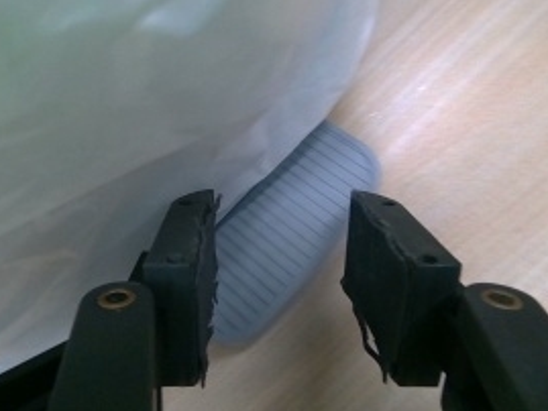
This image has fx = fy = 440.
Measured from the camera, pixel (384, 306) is 8.0 cm away.
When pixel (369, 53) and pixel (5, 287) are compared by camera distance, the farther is pixel (369, 53).
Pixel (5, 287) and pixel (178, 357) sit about 3.1 cm from each other.
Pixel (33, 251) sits 7.0 cm from the camera.
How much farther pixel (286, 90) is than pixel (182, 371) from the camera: 2.1 cm.
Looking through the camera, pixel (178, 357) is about 7.3 cm away.
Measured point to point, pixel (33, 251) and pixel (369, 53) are 13.7 cm apart.
